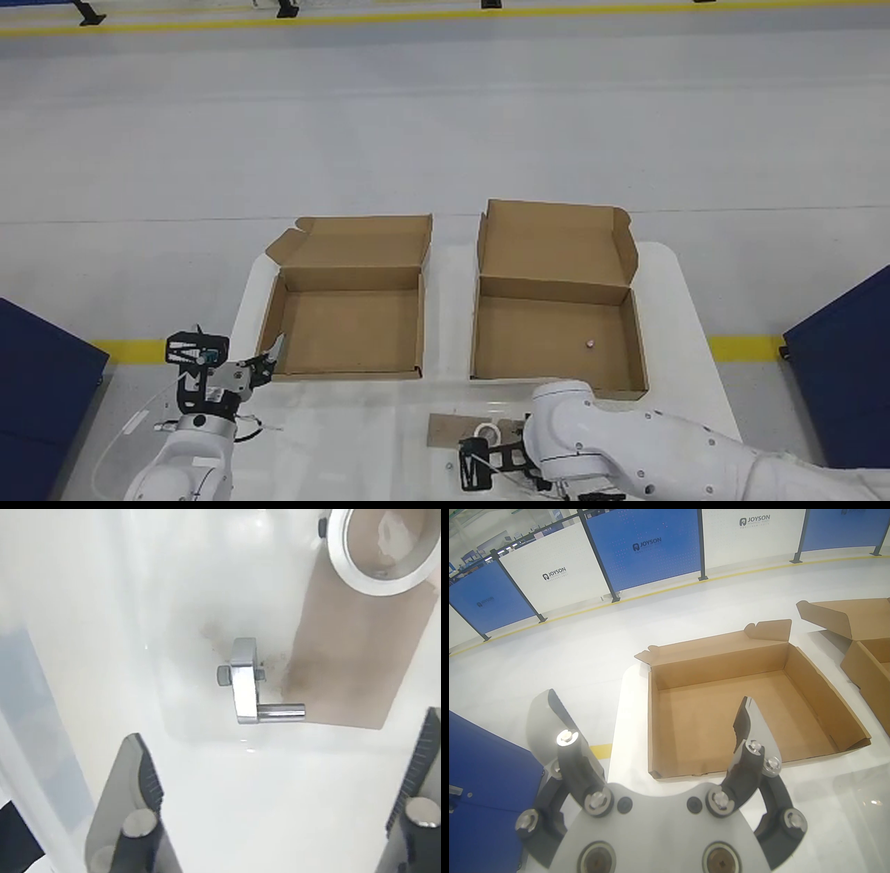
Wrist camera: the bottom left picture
In the actual world, the point at (165, 789) is how far from the small bracket at (251, 691)?
108 mm
What depth does the camera see the small bracket at (251, 691) at?
161 mm
How much distance lies between the point at (266, 746) and the brown strip at (370, 650), point to point?
80 mm
Need the farther of the brown strip at (370, 650) and the point at (190, 731) from the camera.
the point at (190, 731)
